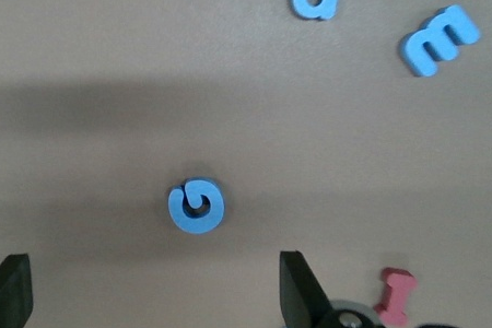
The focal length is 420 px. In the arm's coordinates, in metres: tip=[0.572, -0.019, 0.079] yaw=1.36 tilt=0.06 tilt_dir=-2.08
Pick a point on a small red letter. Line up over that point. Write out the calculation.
Small red letter: at (396, 295)
Spot straight below the gripper: (170, 196)
Error right in the image ≈ 0.129 m
Error up in the image ≈ -0.059 m
Image right, in the arm's axes = (cos(yaw), sin(yaw)) = (cos(1.36), sin(1.36)) = (0.209, 0.978)
Image up, in the arm's axes = (-sin(yaw), cos(yaw)) = (-0.978, 0.209)
Move = error right × image right + error up × image up = 0.129 × (0.209, 0.978) + (-0.059) × (-0.978, 0.209) = (0.085, 0.114) m
New position = tip + move = (0.572, -0.019) + (0.085, 0.114) = (0.657, 0.095) m
Length of the move = √(0.085² + 0.114²) = 0.142 m
Lined up already (within 0.02 m)? 0.142 ≥ 0.02, so no
